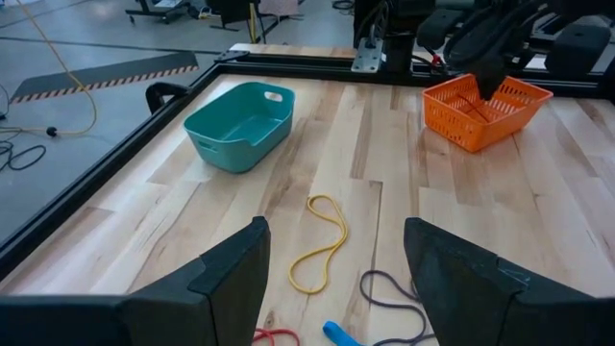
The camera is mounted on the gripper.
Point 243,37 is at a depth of 11 feet.
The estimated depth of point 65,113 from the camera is 8 feet.
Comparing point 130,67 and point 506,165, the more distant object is point 130,67.
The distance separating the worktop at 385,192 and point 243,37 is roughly 12 feet.
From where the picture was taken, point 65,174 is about 6 feet away.
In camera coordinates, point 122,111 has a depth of 8 feet.
